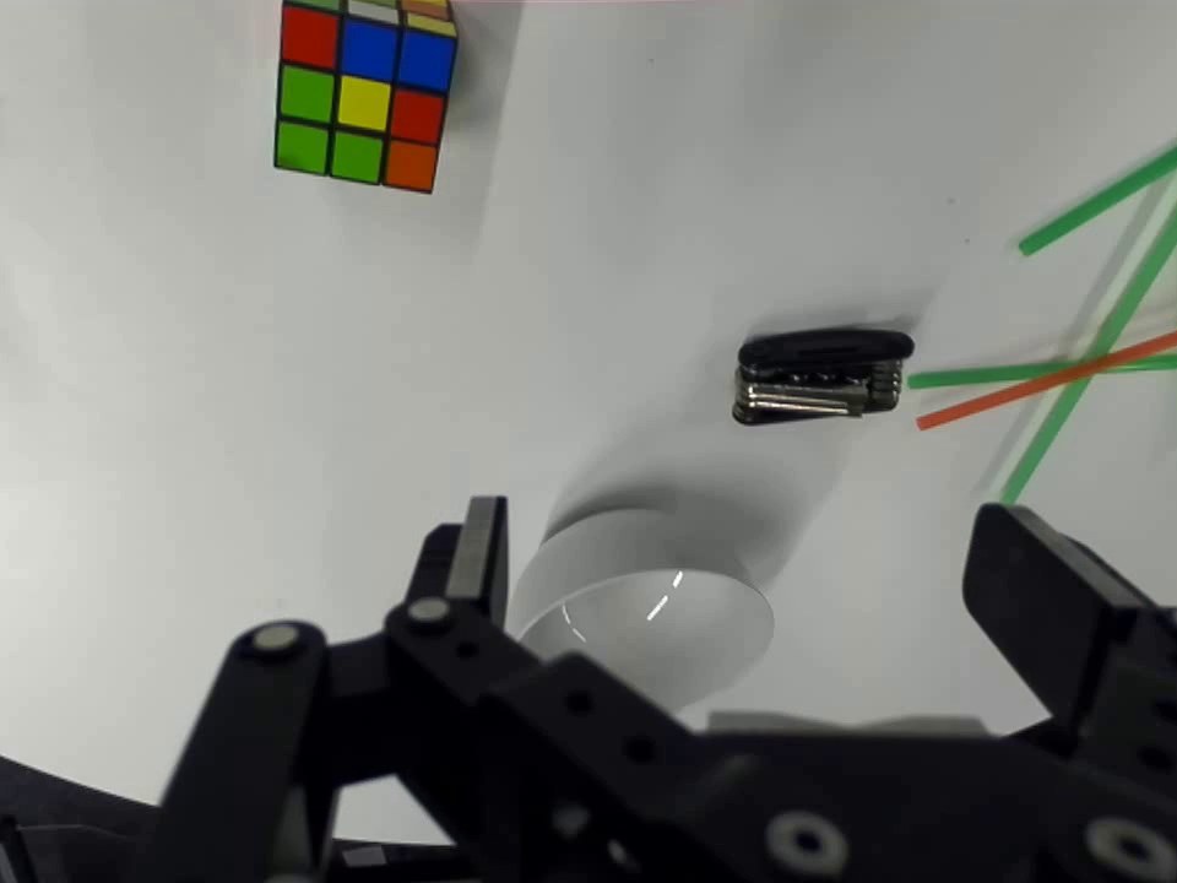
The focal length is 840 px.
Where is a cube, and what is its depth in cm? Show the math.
Location: (368, 50)
Edges: (278, 86), (449, 97)
Size in the image = √((449 - 278)² + (97 - 86)²) = 171 px
Physical size ≈ 5.3 cm
Depth = focal length × physical size / size in the image = 840 × 5.3 / 171 = 26.0 cm
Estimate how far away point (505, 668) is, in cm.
10.3
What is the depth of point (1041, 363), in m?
0.481
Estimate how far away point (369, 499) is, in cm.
46.2
